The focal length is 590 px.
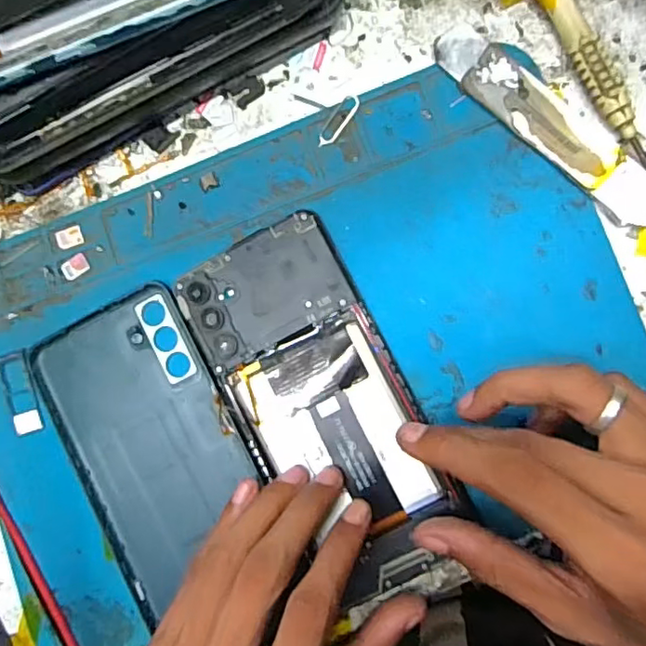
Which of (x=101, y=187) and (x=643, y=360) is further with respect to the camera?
(x=101, y=187)

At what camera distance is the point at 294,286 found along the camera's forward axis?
25.3 cm

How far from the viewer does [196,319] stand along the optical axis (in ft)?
0.851

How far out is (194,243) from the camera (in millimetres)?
269

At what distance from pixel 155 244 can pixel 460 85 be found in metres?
0.152

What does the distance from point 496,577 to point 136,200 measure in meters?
0.219

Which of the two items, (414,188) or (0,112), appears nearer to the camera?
(0,112)

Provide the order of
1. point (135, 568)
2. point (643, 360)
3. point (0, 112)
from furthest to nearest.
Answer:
1. point (135, 568)
2. point (643, 360)
3. point (0, 112)

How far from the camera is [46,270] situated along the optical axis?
0.279m

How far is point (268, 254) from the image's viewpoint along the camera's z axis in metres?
0.256

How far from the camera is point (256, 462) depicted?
0.838ft

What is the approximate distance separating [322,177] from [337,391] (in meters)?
0.095

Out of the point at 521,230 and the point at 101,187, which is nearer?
the point at 521,230

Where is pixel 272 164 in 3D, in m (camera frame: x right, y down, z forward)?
(-0.022, -0.070, 0.262)

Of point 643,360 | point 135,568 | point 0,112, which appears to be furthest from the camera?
point 135,568

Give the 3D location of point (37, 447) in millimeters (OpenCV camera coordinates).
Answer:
(-136, 59, 283)

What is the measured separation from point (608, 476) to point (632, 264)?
10.1 cm

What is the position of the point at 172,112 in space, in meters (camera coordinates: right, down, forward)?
(-0.070, -0.097, 0.273)

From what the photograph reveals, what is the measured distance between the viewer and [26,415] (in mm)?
282

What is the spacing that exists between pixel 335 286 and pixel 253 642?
0.447ft

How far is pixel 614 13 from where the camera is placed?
246 millimetres

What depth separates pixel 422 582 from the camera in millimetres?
251

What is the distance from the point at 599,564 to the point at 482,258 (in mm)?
126
